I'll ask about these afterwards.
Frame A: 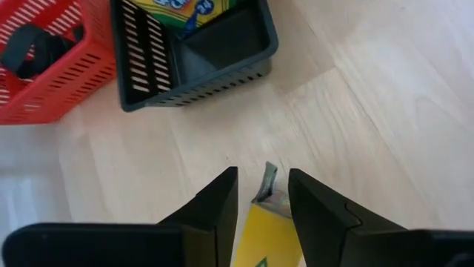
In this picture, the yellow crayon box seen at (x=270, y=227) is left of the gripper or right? right
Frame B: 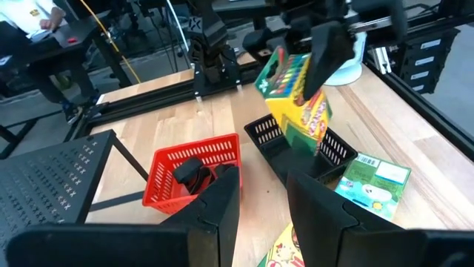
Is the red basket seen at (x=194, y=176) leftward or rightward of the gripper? left
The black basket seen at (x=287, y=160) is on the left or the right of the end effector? right
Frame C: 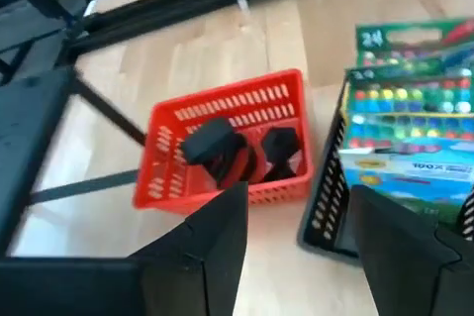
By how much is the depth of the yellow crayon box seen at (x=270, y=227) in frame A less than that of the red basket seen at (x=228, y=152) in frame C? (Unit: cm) 12.8 centimeters
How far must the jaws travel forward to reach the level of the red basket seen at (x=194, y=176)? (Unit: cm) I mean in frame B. 24.6 centimeters
